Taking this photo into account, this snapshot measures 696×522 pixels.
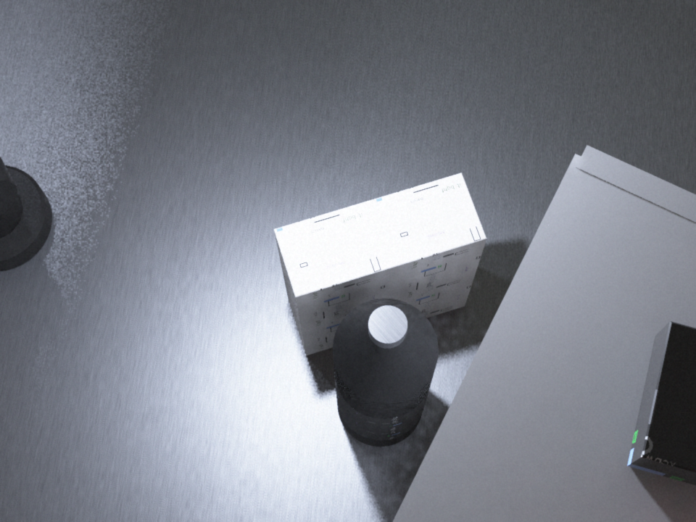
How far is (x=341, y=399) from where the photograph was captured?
1.030 meters

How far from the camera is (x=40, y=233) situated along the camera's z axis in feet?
3.920

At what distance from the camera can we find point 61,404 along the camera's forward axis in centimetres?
116.3

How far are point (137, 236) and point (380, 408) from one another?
0.396 meters

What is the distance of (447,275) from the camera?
3.477 ft

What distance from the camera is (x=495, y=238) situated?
121.6 centimetres

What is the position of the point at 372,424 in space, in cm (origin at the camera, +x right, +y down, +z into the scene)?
(2.2, 14.9, 103.3)

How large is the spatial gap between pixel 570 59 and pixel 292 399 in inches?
19.60

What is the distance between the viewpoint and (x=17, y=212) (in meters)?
1.176

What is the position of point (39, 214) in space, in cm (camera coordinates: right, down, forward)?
(-32.4, -4.8, 119.1)

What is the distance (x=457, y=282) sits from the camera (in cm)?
109.4

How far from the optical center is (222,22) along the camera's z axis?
4.271 ft

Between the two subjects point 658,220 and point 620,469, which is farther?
point 658,220

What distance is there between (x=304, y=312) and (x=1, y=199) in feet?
1.040

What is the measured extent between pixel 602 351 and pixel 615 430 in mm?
40

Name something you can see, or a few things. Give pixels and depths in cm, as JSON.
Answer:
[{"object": "bottle", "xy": [383, 370], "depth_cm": 89.9}]

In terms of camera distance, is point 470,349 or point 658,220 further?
point 470,349

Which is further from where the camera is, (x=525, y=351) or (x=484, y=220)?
(x=484, y=220)
